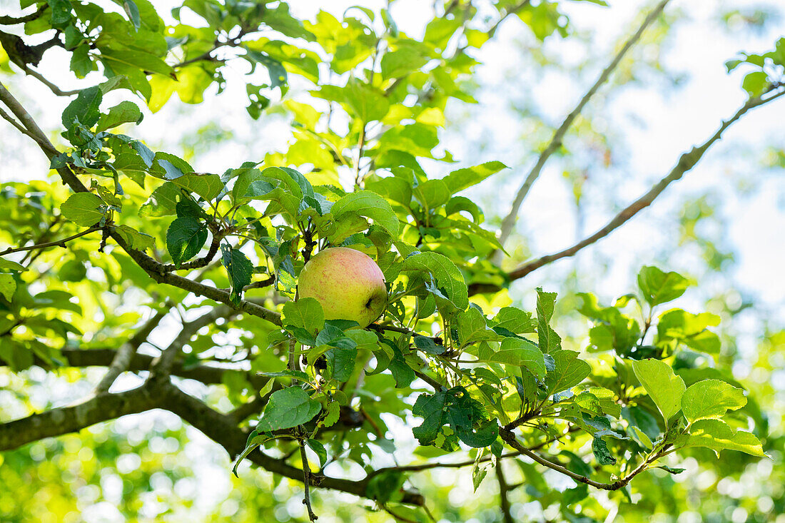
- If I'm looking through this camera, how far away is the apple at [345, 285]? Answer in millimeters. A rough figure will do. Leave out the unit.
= 733
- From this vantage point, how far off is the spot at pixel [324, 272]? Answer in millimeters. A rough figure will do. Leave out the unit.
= 741
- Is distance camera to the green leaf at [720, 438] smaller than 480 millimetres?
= Nope
